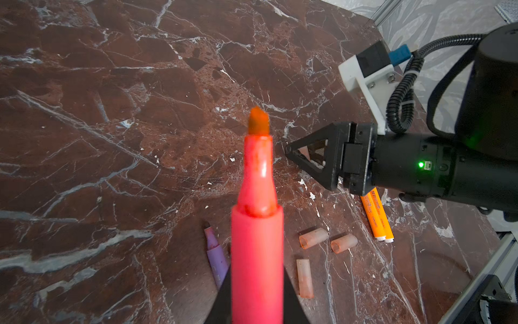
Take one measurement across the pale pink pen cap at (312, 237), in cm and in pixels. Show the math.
True span ≈ 3.9 cm
Opposite edges: (300, 243), (327, 232)
Span in the image = √((327 - 300)² + (243 - 232)²) = 29 px
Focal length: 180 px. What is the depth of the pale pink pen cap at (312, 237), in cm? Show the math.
Distance from the camera = focal length × true span / span in the image = 180 × 3.9 / 29 = 24.2 cm
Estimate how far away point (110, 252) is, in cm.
16.0
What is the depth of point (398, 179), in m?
0.173
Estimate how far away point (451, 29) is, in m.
0.527
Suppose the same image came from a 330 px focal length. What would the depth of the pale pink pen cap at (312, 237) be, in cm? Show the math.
Distance from the camera = focal length × true span / span in the image = 330 × 3.9 / 29 = 44.4 cm
